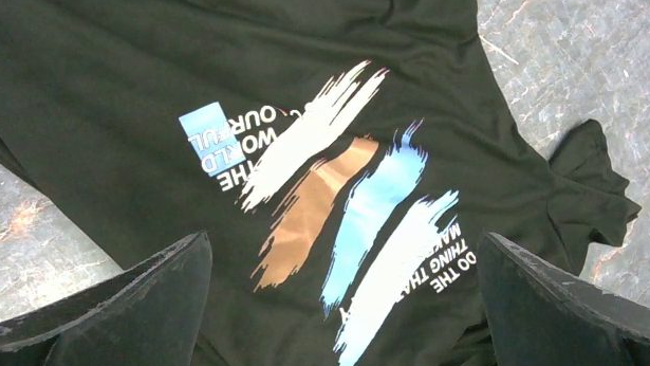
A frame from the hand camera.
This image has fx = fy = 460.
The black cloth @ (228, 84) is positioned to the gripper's left.
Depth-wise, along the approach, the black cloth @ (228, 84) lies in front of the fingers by 20.8 cm.
